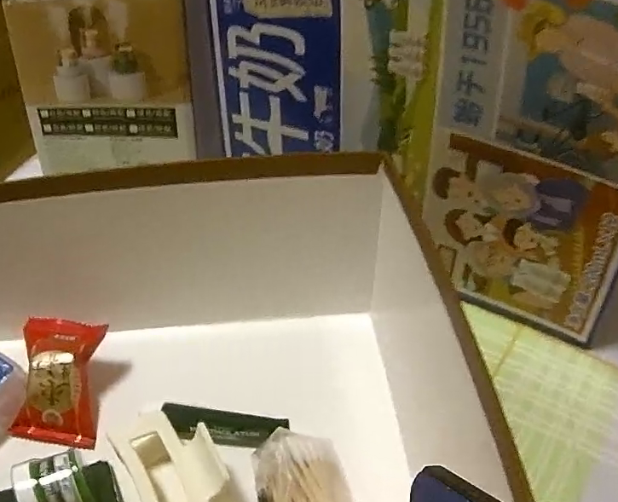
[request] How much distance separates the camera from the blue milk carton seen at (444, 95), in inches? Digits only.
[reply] 13.4
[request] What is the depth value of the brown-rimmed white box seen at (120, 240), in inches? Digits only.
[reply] 13.5
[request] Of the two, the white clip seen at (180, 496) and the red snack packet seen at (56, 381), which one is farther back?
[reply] red snack packet
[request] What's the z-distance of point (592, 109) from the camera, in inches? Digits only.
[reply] 11.8
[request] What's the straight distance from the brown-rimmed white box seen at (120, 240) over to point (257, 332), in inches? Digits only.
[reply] 4.0
